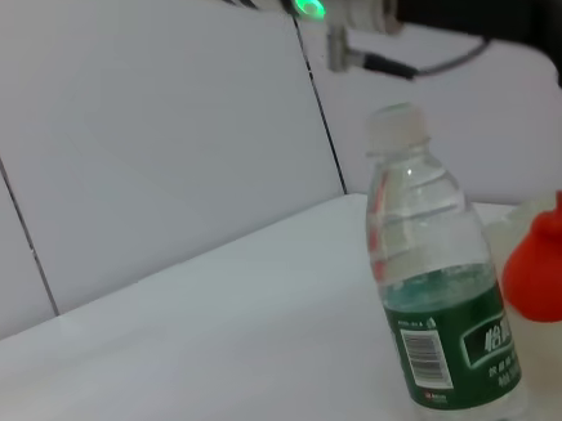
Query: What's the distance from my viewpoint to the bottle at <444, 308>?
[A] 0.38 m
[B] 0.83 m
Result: A
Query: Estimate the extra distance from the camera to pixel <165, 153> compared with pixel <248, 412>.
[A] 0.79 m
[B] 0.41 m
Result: B
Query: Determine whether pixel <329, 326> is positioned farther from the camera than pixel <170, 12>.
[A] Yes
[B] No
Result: B
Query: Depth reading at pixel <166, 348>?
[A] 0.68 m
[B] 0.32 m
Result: A
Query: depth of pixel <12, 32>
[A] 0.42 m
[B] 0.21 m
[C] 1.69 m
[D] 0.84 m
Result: D
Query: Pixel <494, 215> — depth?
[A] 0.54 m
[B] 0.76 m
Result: B
